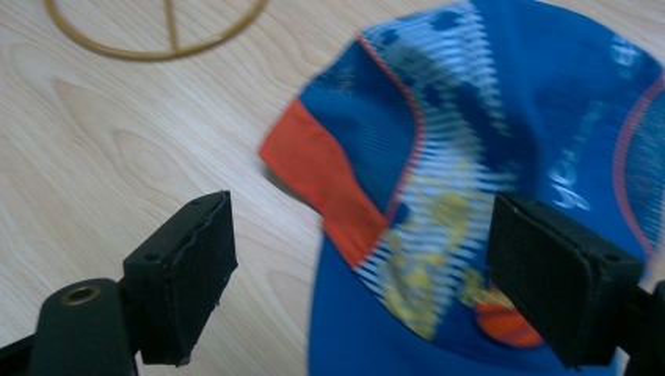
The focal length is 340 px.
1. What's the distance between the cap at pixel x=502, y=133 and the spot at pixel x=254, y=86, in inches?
about 6.1in
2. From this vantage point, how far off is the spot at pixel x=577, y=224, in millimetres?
about 73mm
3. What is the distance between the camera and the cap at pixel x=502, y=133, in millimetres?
about 120mm
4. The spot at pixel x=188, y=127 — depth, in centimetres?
about 20.6cm
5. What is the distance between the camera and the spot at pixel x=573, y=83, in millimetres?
about 131mm
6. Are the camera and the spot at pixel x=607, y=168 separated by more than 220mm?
no
